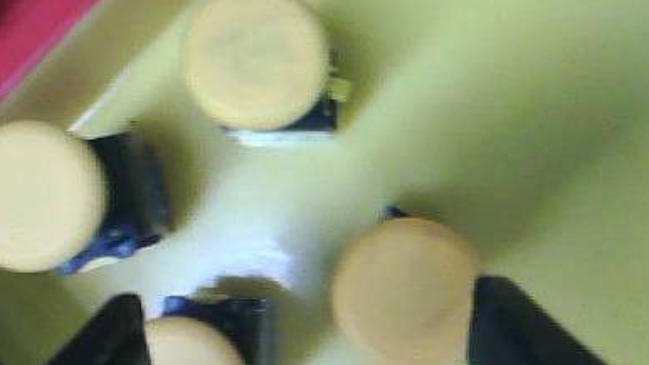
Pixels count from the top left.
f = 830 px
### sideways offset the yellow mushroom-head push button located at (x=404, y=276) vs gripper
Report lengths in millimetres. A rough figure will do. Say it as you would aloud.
twenty-two millimetres to the right

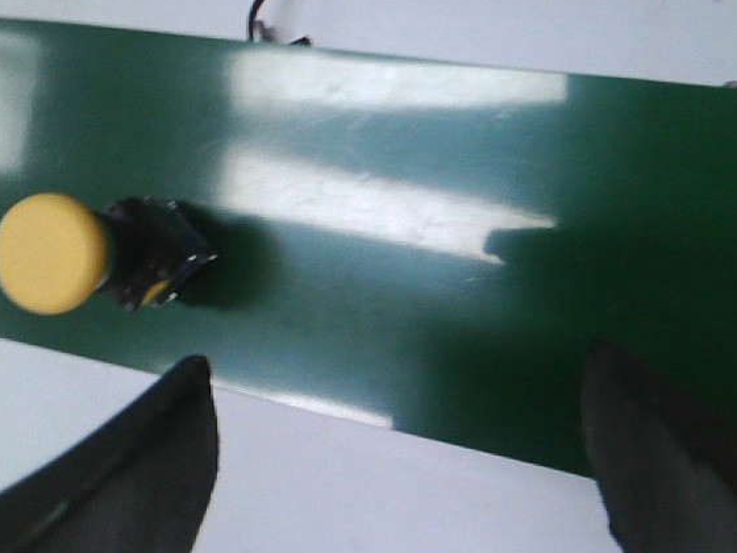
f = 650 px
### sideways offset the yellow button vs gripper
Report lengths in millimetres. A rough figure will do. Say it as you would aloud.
one hundred six millimetres to the left

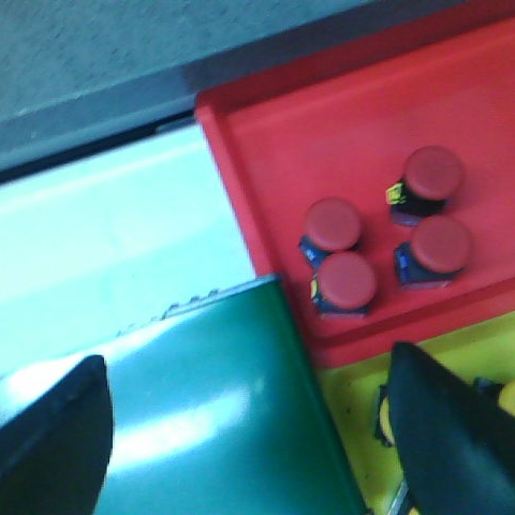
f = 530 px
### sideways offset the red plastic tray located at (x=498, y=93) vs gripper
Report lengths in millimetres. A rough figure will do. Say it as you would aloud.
two hundred five millimetres to the right

